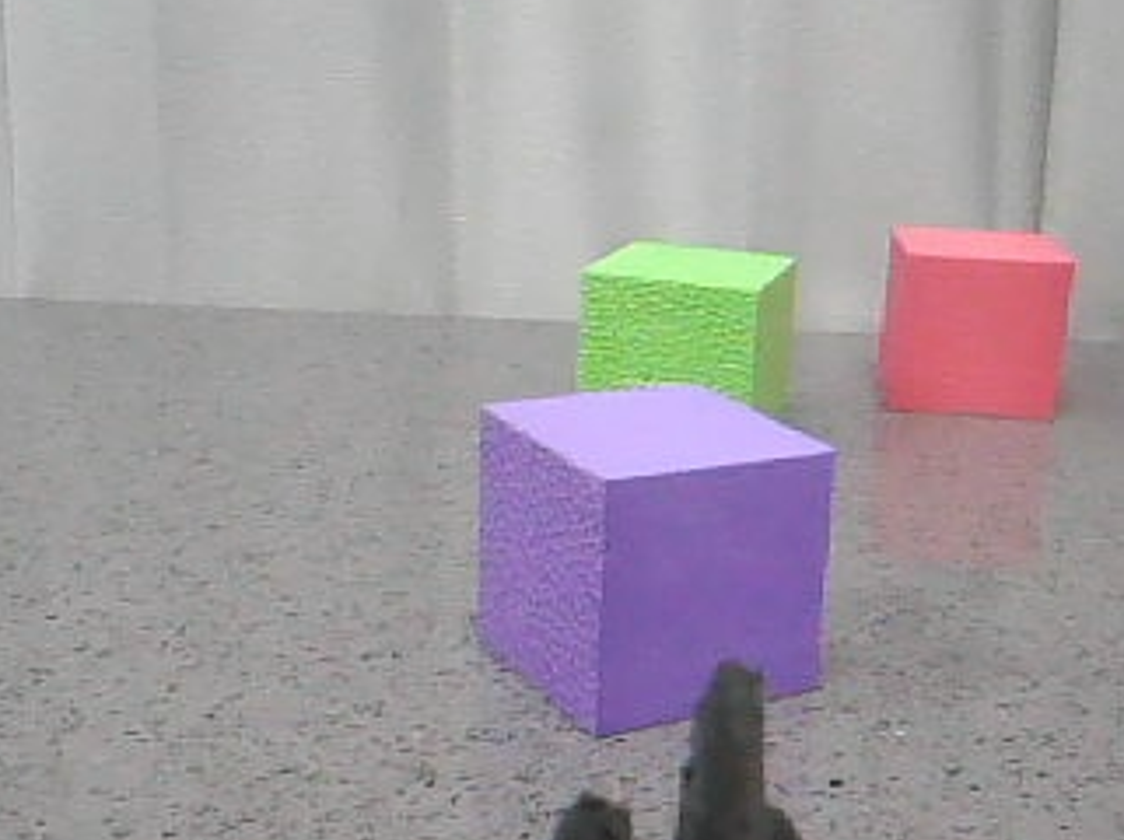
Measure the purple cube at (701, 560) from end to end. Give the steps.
Actual size: about 8.1 cm
Edges: (481, 560), (824, 560)
Size in pixels = 824 - 481 = 343 px
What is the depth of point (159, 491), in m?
0.508
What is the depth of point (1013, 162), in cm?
75.6
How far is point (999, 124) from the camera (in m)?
0.748
